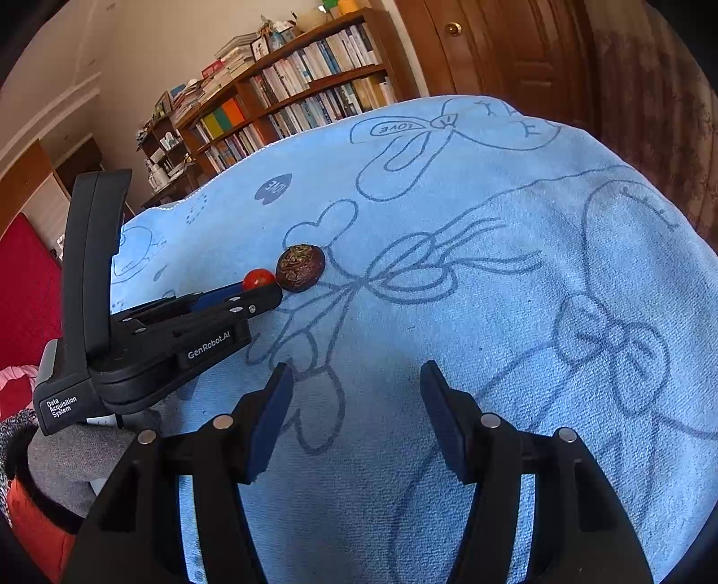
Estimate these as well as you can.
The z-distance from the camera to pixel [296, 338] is 0.18 m.
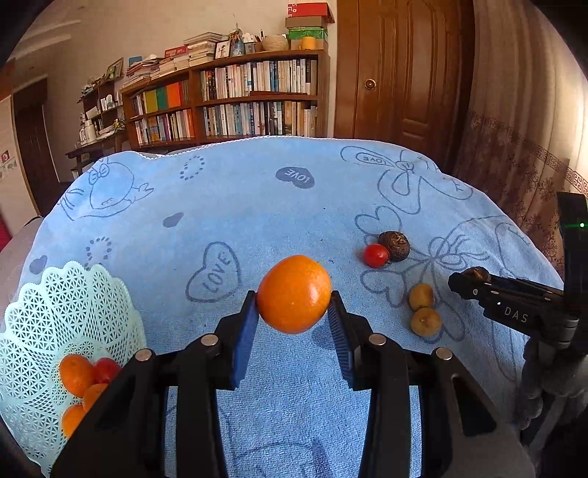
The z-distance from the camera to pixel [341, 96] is 1.16 m.
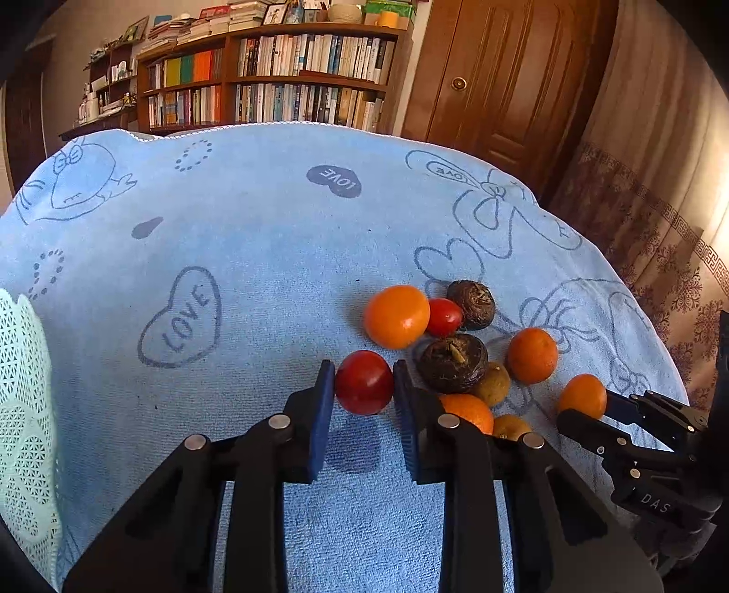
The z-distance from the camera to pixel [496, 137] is 1.06 m.
